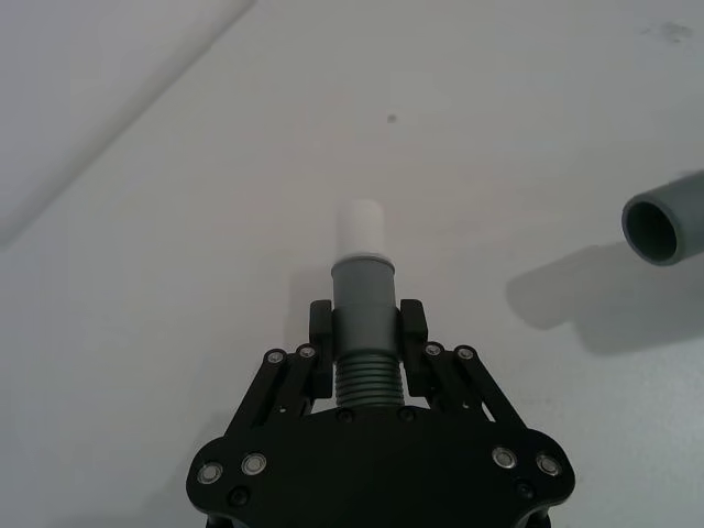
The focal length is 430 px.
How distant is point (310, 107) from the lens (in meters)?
0.280

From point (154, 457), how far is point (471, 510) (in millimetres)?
152

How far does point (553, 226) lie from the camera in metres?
0.232

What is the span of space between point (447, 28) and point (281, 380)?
293 millimetres

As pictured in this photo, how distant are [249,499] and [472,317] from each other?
141mm

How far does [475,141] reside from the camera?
0.261 meters

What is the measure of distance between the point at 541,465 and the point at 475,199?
0.167 m

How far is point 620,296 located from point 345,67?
0.721 feet

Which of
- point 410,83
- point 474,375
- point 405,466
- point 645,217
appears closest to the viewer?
point 405,466

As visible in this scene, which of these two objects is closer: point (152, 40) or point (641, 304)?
point (641, 304)

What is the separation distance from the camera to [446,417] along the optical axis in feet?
0.354

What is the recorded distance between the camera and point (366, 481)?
0.089 metres

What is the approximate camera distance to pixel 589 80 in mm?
294

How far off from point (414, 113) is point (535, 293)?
134 millimetres

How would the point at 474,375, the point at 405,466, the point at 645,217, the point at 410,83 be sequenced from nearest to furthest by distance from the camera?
the point at 405,466 → the point at 474,375 → the point at 645,217 → the point at 410,83

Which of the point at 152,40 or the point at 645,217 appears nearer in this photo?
the point at 645,217

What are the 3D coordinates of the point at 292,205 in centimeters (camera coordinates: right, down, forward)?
(-3.4, -3.5, 24.8)

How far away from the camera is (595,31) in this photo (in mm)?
323

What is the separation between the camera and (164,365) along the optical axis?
206mm

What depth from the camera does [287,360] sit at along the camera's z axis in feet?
0.477

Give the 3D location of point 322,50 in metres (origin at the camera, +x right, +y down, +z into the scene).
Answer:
(-0.020, -0.154, 0.307)

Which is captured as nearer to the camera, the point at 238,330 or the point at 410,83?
the point at 238,330

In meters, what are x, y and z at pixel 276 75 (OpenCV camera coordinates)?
(-0.052, -0.132, 0.299)
